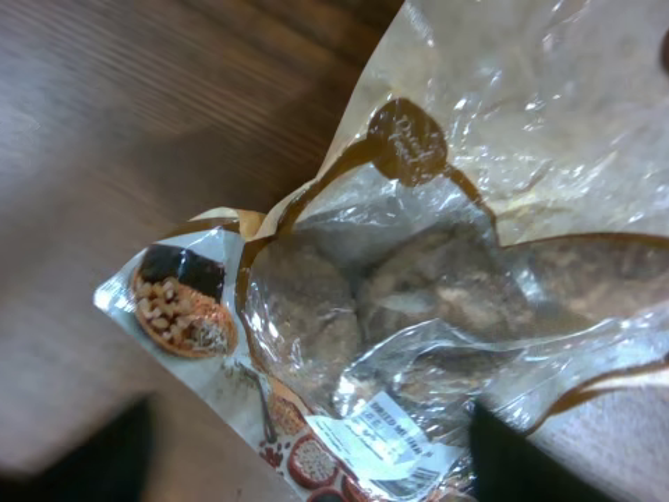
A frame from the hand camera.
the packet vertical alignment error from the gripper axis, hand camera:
Up 1.5 centimeters
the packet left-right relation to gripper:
Right
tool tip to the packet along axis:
4.1 centimeters
